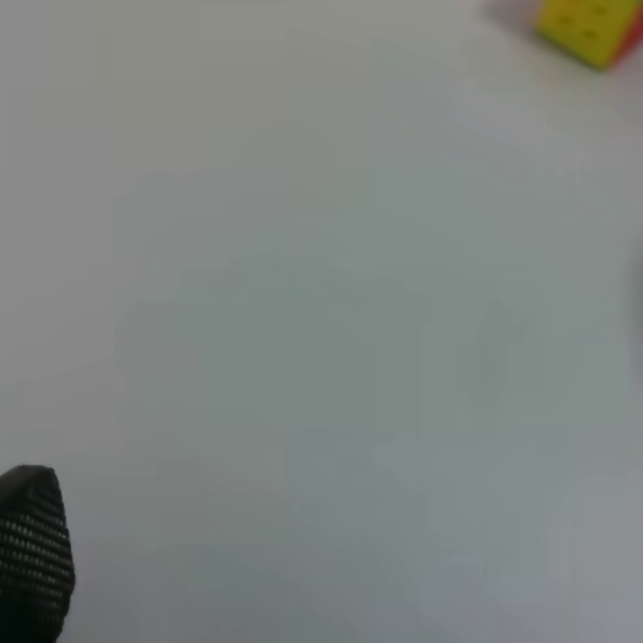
TCP to the cube along tool axis - 40.3 cm
the cube lateral side - right
